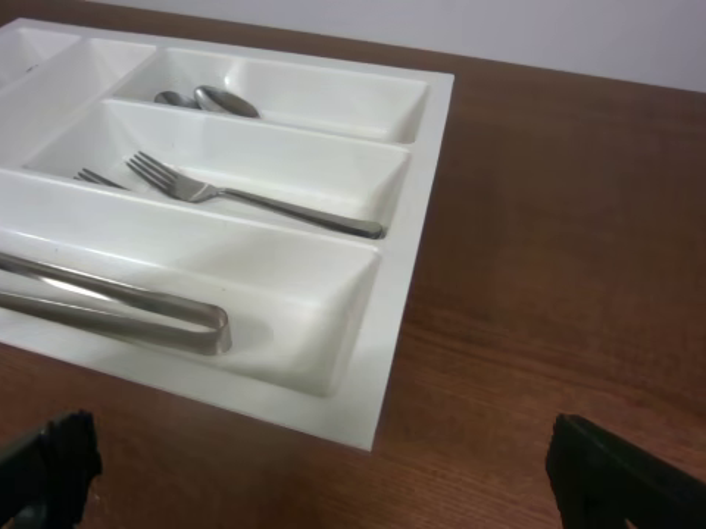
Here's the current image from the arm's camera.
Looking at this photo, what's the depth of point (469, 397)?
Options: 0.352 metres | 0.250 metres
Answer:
0.250 metres
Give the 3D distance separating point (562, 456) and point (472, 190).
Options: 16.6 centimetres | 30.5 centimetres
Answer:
30.5 centimetres
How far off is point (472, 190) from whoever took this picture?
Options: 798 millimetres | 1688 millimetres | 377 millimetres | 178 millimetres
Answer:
377 millimetres
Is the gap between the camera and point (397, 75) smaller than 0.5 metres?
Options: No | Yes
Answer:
Yes
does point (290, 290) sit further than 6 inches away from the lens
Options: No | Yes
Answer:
Yes
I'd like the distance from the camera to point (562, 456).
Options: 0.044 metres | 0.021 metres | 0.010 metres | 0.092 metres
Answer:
0.092 metres
